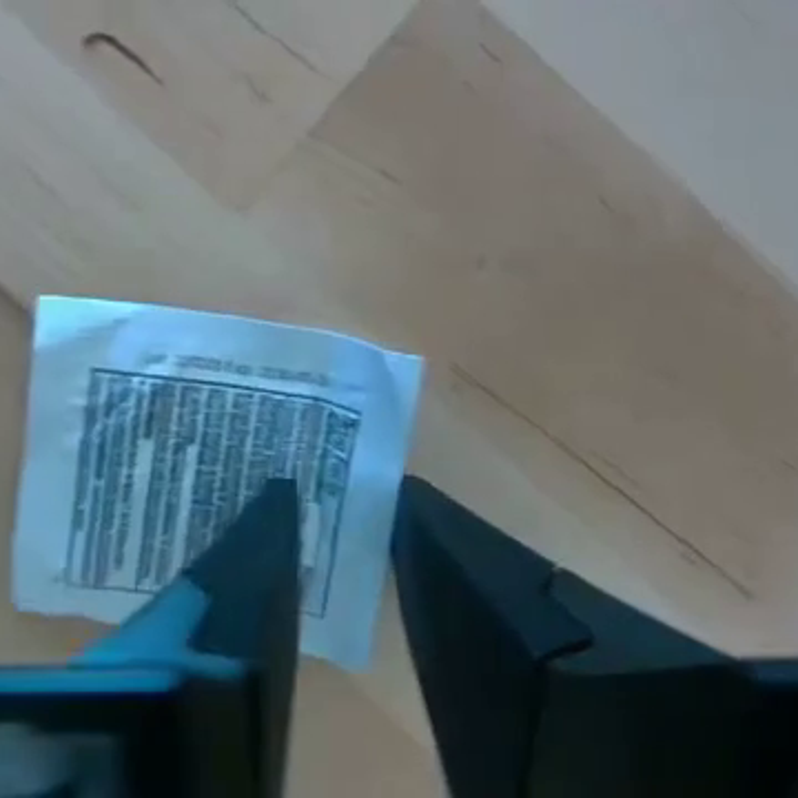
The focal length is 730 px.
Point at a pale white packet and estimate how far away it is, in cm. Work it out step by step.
Location: (191, 402)
Opposite edges: (27, 444), (393, 510)
Size in pixels = sqrt((393 - 27)**2 + (510 - 444)**2) = 372 px
Real size ~ 5.5 cm
Depth = focal length * real size / size in pixels = 730 * 5.5 / 372 = 10.8 cm
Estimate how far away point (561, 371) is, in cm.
9.9
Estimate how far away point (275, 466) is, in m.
0.10
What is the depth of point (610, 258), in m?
0.10
